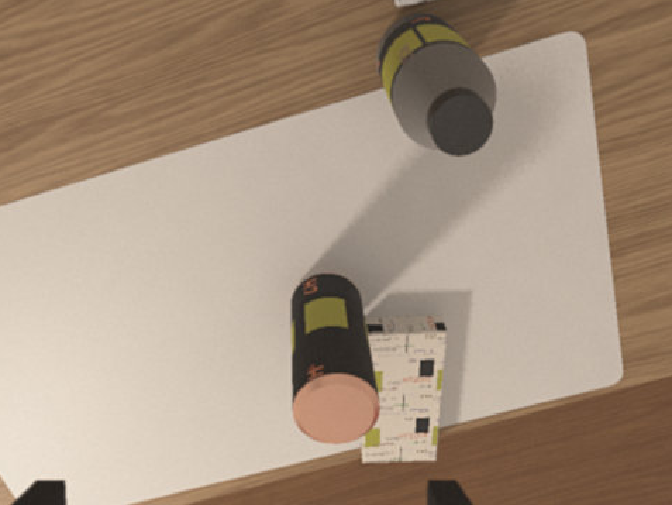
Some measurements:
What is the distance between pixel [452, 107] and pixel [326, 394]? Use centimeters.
18.1 centimetres
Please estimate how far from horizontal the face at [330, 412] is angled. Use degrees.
0 degrees
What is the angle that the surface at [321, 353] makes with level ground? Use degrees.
90 degrees
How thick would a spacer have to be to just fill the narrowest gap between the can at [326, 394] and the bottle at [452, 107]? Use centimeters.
13.4 centimetres
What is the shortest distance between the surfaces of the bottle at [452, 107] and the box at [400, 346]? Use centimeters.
16.5 centimetres
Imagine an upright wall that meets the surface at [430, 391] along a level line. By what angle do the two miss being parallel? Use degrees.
90 degrees
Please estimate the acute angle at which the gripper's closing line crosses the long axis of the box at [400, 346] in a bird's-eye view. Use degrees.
89 degrees
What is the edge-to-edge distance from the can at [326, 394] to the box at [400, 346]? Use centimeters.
0.5 centimetres
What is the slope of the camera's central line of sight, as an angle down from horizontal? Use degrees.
63 degrees
